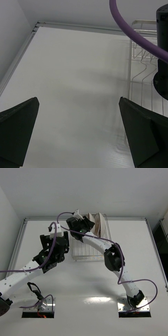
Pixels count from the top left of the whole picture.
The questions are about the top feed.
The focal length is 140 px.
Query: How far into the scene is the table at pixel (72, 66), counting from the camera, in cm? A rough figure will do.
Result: 52
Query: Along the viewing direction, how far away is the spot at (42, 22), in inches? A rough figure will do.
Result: 27
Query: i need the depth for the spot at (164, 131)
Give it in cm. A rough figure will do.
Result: 7
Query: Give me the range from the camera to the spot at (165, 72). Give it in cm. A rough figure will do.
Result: 17
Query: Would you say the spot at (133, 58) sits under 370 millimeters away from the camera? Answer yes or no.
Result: No.
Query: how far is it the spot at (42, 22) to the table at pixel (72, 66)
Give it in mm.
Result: 337
